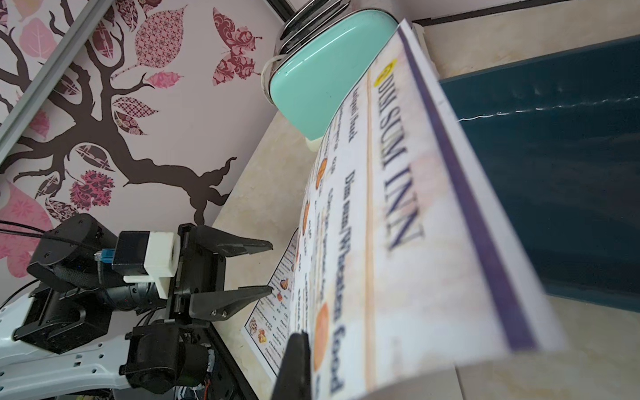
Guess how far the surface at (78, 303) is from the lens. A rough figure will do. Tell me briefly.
The depth is 34 centimeters.
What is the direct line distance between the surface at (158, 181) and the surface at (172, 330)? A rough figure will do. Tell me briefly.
Best guess: 38 centimeters.
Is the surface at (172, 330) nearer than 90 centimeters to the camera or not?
Yes.
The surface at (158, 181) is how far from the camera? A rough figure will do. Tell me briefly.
I'd say 75 centimeters.
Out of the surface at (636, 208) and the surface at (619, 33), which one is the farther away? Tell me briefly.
It's the surface at (619, 33).
